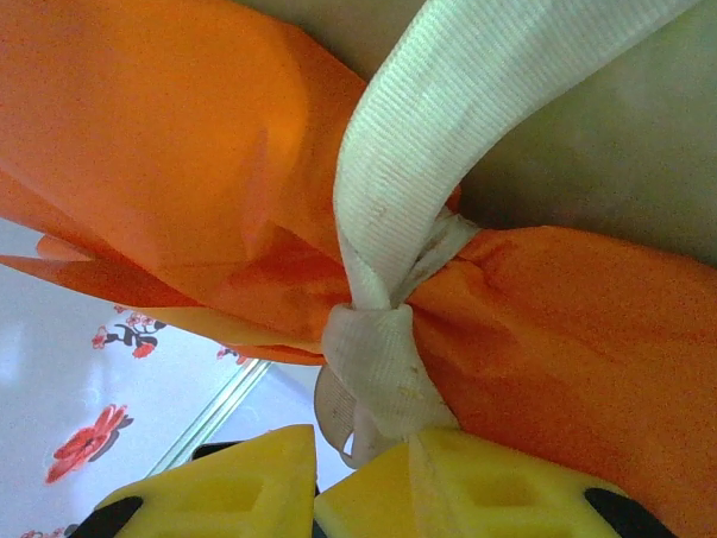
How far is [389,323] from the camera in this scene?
3.50 inches

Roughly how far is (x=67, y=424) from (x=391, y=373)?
594 mm

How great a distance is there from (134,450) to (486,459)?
74.9 cm

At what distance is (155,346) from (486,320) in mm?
593

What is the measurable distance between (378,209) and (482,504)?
0.05 m

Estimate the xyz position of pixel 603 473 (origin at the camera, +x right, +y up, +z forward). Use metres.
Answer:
(0.042, -0.035, 0.079)

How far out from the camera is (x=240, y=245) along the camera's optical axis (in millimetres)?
109

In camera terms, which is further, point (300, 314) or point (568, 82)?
point (300, 314)

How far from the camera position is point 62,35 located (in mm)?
96

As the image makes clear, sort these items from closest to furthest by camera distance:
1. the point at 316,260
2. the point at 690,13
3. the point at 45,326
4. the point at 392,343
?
the point at 690,13
the point at 392,343
the point at 316,260
the point at 45,326

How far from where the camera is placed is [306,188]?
98 millimetres

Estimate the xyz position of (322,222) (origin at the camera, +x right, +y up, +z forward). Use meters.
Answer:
(-0.008, 0.010, 0.100)

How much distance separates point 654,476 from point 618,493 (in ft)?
0.06

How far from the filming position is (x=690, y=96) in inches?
2.54

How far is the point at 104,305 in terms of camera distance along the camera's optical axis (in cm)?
49.3

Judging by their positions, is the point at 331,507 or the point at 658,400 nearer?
the point at 658,400

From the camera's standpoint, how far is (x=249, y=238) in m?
0.11

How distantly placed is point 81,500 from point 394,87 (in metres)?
0.78

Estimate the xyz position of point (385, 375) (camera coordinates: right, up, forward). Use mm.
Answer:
(5, -21, 91)

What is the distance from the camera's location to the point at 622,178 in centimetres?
8.1

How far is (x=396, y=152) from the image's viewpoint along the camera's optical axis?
0.08 meters

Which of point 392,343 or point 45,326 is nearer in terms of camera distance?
point 392,343

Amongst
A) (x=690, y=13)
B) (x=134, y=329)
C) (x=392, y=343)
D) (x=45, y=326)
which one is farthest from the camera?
(x=134, y=329)
